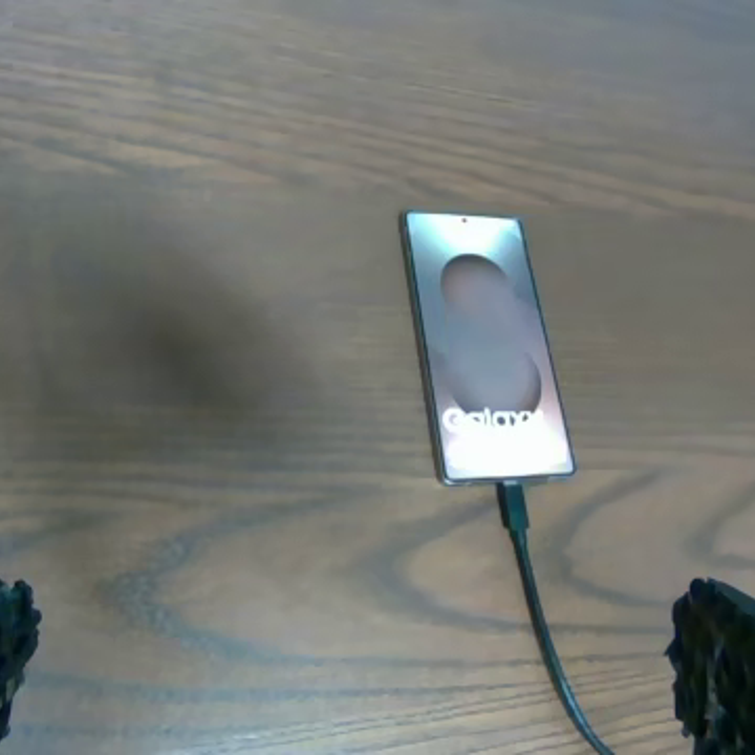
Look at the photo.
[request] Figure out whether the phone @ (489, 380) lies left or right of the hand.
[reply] right
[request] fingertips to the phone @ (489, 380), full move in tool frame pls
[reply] right by 74 mm, then down by 91 mm, then forward by 262 mm
